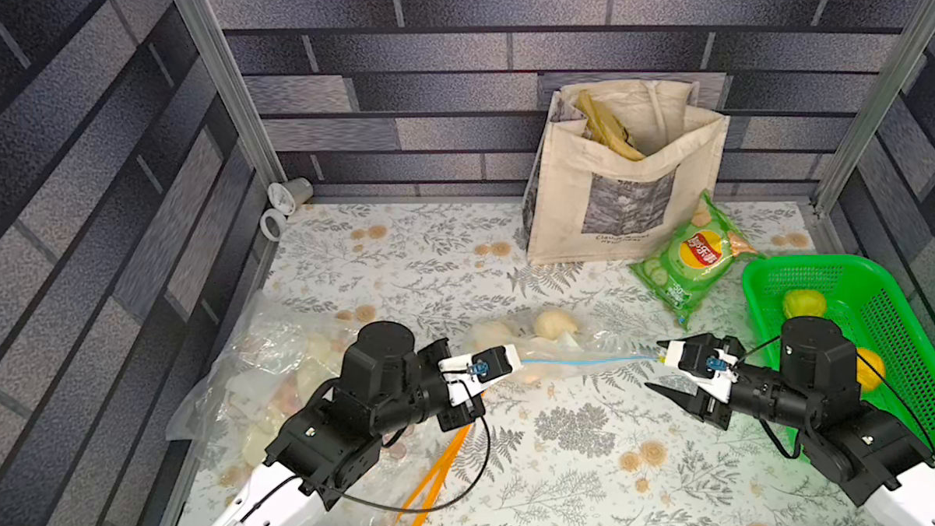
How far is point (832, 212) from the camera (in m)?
1.269
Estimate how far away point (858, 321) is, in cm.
102.8
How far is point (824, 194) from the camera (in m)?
1.233
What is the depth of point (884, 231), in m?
1.067
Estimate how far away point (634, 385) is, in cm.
96.0
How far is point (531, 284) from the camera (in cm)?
109.5
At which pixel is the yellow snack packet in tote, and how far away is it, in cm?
(603, 124), 96.9 cm
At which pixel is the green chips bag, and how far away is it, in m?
(680, 274), 1.014 m
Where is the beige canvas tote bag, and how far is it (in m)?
(613, 170), 0.911 m
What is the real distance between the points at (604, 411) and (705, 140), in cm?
47.9
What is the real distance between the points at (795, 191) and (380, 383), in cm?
106.8
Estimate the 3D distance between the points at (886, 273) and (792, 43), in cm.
43.8
